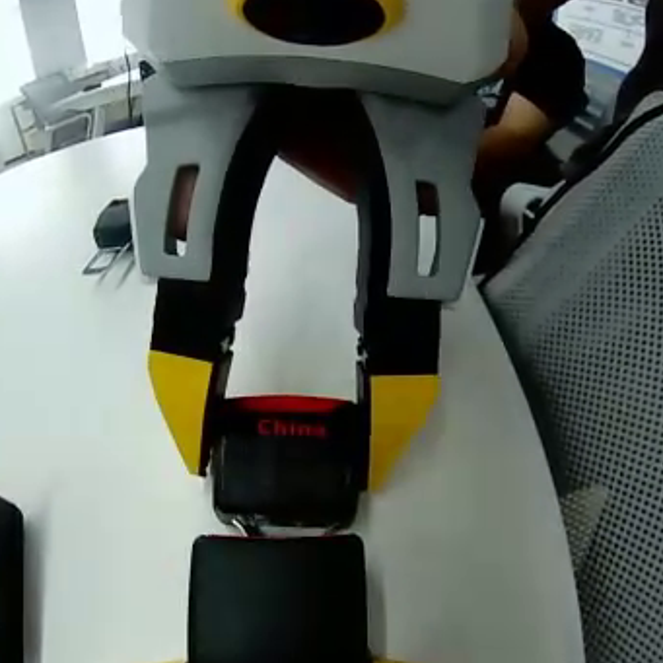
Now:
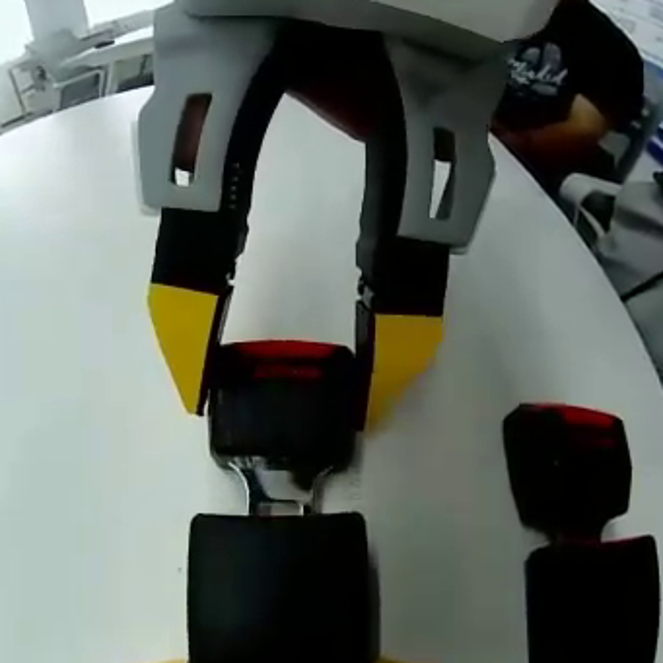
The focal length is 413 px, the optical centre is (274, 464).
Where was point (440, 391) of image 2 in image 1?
hidden
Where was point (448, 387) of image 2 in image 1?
hidden
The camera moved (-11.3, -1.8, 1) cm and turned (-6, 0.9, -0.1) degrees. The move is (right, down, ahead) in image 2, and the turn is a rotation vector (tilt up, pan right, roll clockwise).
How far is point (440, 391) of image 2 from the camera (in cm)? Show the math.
Match in image 1: hidden, so can't triangulate
Depth: about 16.1 cm
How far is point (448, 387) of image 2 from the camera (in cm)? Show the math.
Match in image 1: hidden, so can't triangulate
Depth: about 16.1 cm
